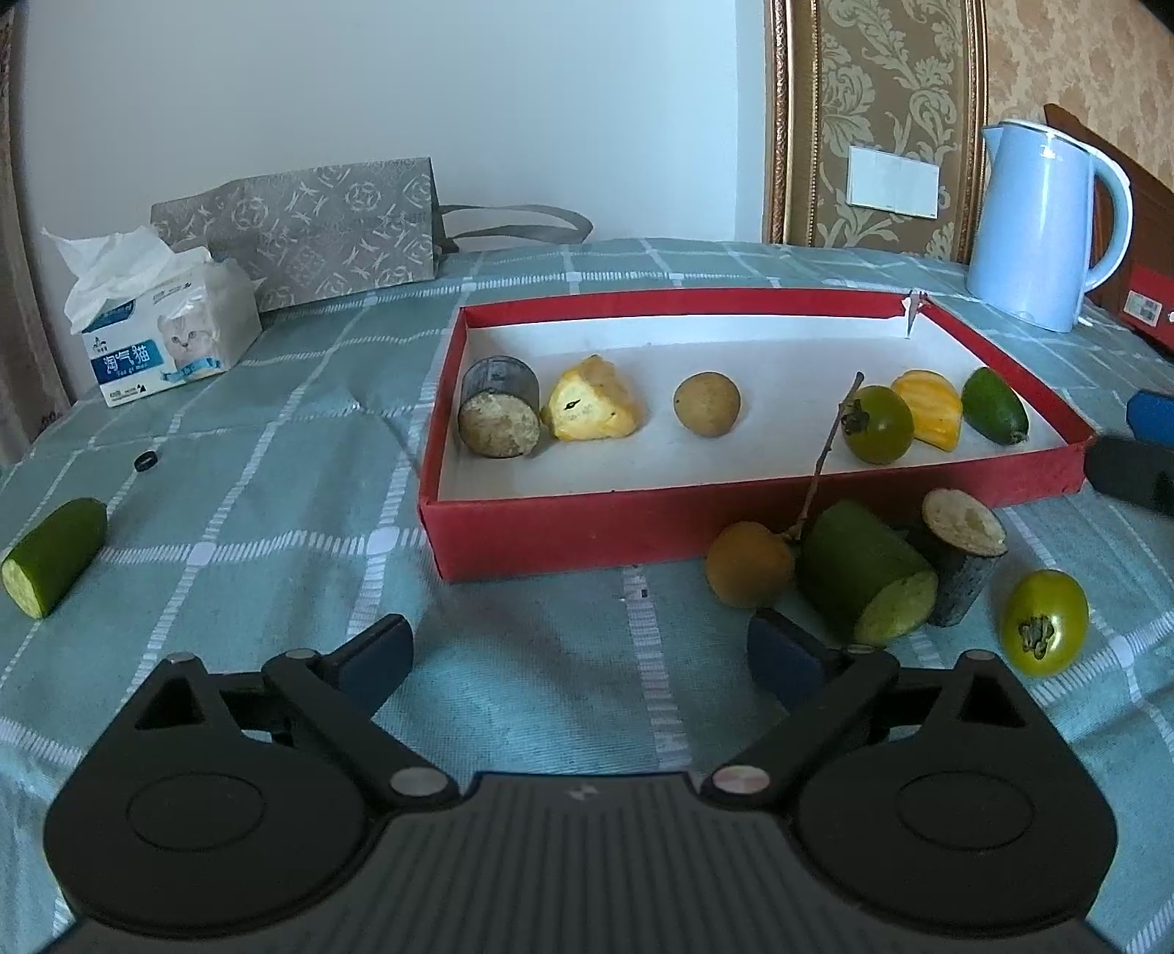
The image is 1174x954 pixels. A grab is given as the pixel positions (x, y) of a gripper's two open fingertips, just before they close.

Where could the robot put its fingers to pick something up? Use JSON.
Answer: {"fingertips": [[690, 444], [750, 411]]}

